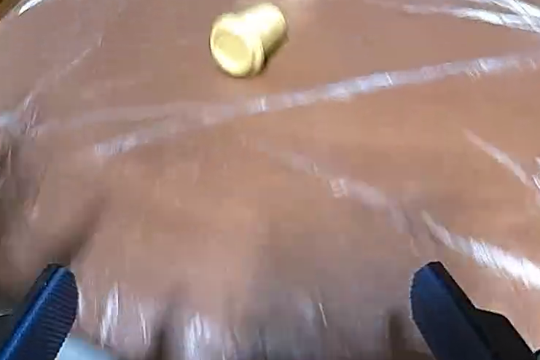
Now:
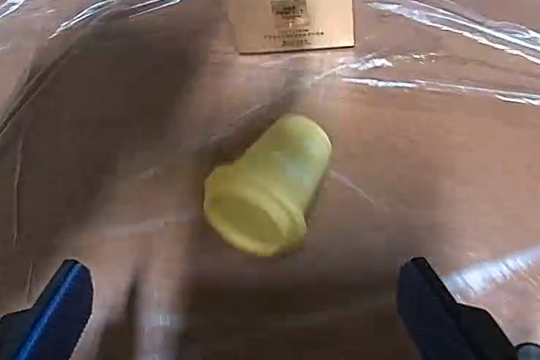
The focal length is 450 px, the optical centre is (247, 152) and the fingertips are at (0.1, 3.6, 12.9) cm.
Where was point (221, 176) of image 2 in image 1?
[218, 21]
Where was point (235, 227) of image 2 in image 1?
[224, 51]
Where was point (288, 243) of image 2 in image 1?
[252, 63]
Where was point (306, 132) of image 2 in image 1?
[271, 8]
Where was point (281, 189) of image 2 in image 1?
[251, 26]
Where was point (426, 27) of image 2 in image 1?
out of view
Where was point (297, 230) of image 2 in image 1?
[258, 54]
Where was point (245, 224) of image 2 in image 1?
[228, 47]
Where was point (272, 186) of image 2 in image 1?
[246, 25]
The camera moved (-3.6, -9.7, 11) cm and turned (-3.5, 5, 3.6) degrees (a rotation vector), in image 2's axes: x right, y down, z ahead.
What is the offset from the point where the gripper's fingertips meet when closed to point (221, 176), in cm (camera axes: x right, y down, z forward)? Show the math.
In image 1: (218, 21)
Lens distortion: small
Corrected for the turn = (218, 21) rotated by (3.5, -5, -3.6) degrees = (168, -8)
Disparity in y = -8 - 176 = -184 px
Pixels from centre = -8 - 152 = -160 px
Depth = (focal length * move down - pixels from centre * move ahead) / disparity = (450 * (-9.7) - (-160) * 11) / (-184) = (-4365 - (-1760)) / (-184) = -2605 / (-184) = 14.2 cm
Right of the camera = (x - centre x) * depth / focal length = (221 - 247) * 14.2 / 450 = -0.8 cm
Down from the camera = (y - centre y) * depth / focal length = (176 - 152) * 14.2 / 450 = 0.8 cm
Offset = (right, down, depth) - fingertips = (-0.8, 0.8, 14.2) - (0.1, 3.6, 12.9) = (-0.9, -2.8, 1.3) cm
Would closing now pinch that exact spot? no
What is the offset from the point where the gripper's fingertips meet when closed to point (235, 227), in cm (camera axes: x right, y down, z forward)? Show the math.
In image 1: (224, 51)
Lens distortion: small
Corrected for the turn = (224, 51) rotated by (3.5, -5, -3.6) degrees = (176, 24)
Disparity in y = 24 - 227 = -203 px
Pixels from centre = 24 - 152 = -128 px
Depth = (focal length * move down - pixels from centre * move ahead) / disparity = (450 * (-9.7) - (-128) * 11) / (-203) = (-4365 - (-1408)) / (-203) = -2957 / (-203) = 14.6 cm
Right of the camera = (x - centre x) * depth / focal length = (235 - 247) * 14.6 / 450 = -0.4 cm
Down from the camera = (y - centre y) * depth / focal length = (227 - 152) * 14.6 / 450 = 2.4 cm
Offset = (right, down, depth) - fingertips = (-0.4, 2.4, 14.6) - (0.1, 3.6, 12.9) = (-0.5, -1.2, 1.7) cm
Would closing now pinch that exact spot? no
